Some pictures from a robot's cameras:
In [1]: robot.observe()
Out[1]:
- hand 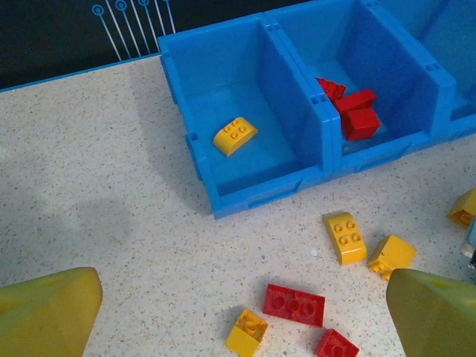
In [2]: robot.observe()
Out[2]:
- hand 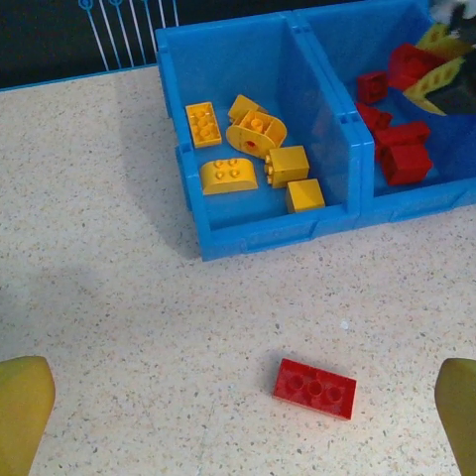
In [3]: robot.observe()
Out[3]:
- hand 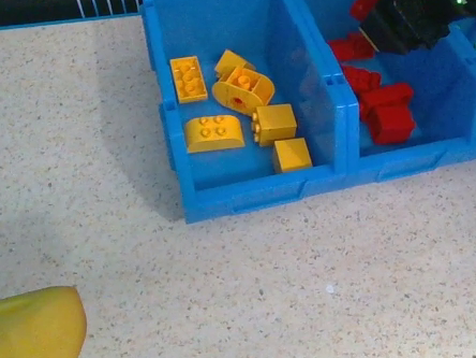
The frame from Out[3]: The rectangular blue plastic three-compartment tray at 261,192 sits 282 mm from the gripper's fingertips.
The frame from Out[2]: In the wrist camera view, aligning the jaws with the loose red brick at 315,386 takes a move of 60 mm right and 183 mm down.
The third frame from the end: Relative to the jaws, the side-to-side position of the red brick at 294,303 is 58 mm right.
